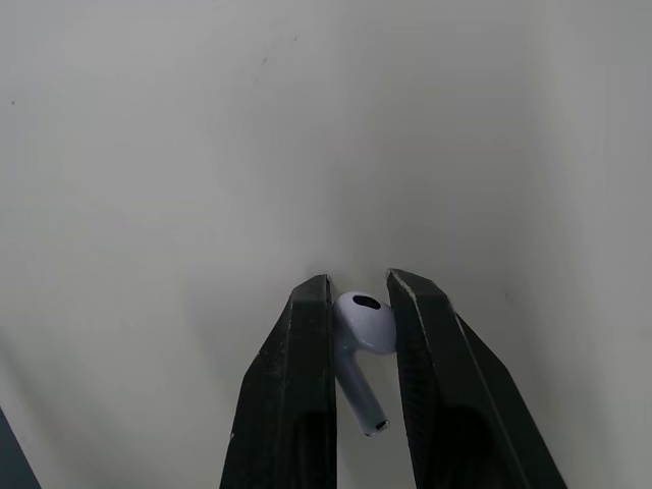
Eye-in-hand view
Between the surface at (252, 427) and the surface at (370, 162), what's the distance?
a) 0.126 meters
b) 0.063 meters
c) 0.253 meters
b
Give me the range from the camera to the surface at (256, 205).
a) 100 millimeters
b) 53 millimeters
a
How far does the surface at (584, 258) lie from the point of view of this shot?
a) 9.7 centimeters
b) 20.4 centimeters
a
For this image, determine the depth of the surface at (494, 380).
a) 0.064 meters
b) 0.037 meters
a
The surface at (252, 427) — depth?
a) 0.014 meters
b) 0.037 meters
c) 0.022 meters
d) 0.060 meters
d
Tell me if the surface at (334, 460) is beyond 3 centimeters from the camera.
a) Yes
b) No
a
